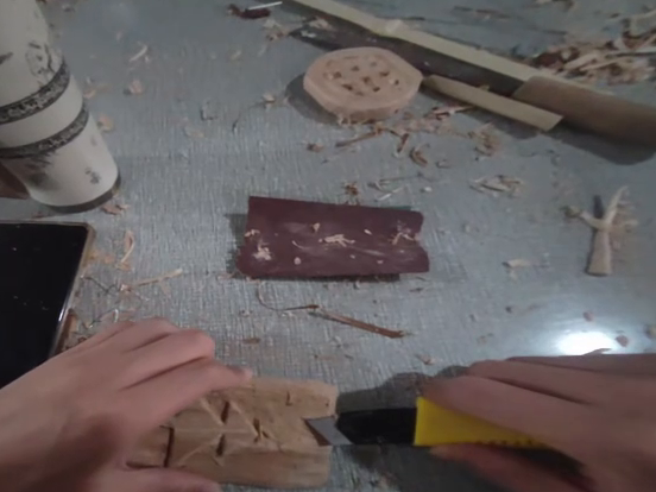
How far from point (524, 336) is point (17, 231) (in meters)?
0.328

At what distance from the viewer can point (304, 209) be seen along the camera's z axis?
0.261 m

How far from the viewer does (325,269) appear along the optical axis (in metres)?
0.238

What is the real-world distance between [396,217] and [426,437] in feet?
0.561

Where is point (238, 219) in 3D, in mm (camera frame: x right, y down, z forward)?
(-62, -25, 263)

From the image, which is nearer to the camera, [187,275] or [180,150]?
[187,275]

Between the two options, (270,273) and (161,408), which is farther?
(270,273)

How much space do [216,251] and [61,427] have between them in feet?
0.538

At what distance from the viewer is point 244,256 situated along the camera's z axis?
0.238 meters

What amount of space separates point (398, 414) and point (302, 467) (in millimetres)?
58

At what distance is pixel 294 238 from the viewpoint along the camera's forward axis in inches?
10.05

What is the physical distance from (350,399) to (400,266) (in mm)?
107

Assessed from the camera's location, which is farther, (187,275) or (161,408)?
(187,275)

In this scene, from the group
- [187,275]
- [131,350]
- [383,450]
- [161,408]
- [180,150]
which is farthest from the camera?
[180,150]

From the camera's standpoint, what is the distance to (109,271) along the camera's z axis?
22.1 centimetres

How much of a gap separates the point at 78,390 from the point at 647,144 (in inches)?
16.03

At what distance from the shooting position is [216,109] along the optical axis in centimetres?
32.3

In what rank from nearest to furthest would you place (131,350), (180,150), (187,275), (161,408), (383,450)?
(161,408), (131,350), (383,450), (187,275), (180,150)

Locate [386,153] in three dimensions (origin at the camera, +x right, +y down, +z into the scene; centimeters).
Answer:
(3.7, -8.6, 31.7)

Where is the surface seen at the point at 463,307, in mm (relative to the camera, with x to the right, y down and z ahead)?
(77, 51, 250)

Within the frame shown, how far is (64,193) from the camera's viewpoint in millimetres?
220

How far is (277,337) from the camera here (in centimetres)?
21.5

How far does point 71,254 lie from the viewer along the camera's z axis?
0.692 ft
